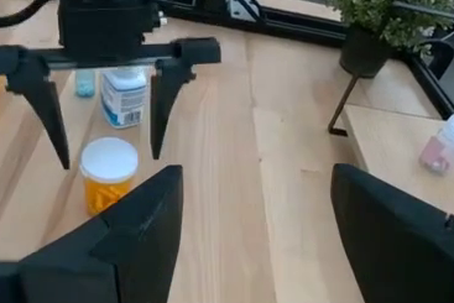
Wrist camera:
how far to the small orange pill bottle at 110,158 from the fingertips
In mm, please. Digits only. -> 234
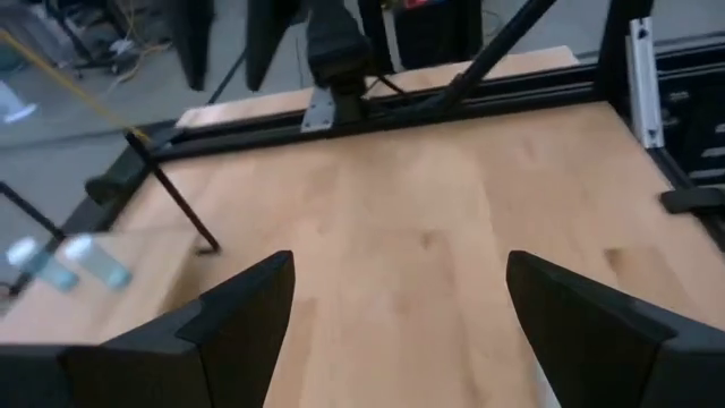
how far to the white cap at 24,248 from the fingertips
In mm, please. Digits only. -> 439
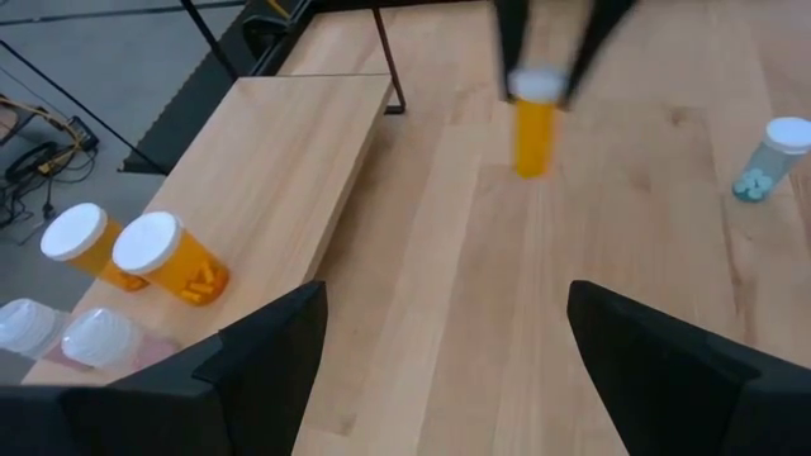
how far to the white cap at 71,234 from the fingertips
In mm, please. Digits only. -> 301
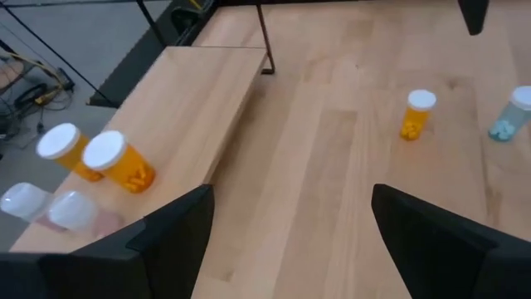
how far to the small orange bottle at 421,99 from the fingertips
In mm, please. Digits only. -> 241
